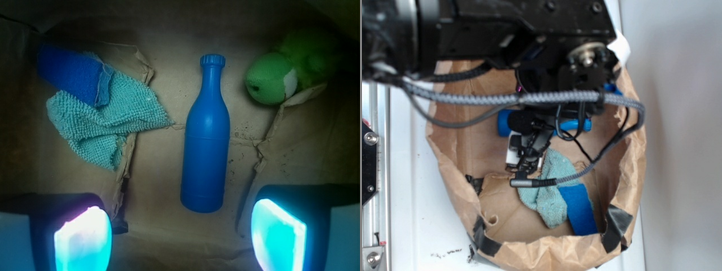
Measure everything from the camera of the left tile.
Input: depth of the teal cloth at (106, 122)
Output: 13.5 centimetres.
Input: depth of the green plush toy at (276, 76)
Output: 12.0 centimetres.
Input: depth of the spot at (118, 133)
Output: 14.8 centimetres.
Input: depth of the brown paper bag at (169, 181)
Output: 15.5 centimetres.
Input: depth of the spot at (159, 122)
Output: 14.7 centimetres.
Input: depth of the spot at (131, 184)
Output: 15.5 centimetres.
